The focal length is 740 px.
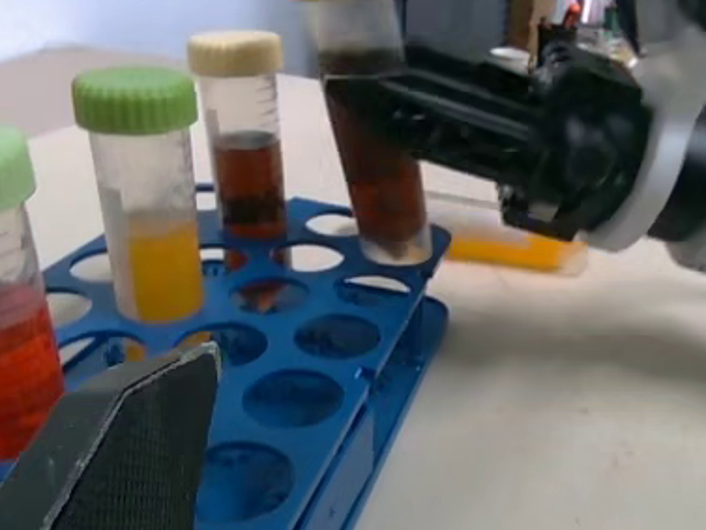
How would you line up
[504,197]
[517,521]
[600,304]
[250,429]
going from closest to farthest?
[250,429] < [517,521] < [504,197] < [600,304]

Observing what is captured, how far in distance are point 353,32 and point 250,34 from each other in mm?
57

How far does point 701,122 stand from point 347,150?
0.126 m

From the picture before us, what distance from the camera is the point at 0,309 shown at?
0.566 feet

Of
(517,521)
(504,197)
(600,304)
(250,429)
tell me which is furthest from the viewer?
(600,304)

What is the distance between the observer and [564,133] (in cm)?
23.9

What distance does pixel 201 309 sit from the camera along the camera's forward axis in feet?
0.829

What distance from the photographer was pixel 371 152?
26.4cm

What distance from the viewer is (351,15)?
0.241 metres

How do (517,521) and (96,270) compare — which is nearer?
(517,521)

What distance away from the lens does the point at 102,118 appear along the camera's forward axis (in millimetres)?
211

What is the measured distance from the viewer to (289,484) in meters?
0.182

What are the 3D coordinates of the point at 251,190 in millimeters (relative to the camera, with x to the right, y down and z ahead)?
(-39, -29, 298)

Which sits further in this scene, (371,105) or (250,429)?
(371,105)

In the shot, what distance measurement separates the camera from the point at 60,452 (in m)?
0.068

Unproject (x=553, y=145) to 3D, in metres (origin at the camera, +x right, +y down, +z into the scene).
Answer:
(0.066, -0.039, 0.240)

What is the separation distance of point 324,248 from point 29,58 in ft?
1.899

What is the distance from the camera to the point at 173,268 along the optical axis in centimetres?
24.1

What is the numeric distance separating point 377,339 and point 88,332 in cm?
9.0

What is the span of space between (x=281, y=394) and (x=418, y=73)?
11.6 centimetres

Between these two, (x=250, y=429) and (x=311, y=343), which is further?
(x=311, y=343)

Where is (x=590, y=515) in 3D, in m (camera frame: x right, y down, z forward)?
(0.076, 0.080, 0.228)

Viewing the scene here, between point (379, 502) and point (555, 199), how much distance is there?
0.117m
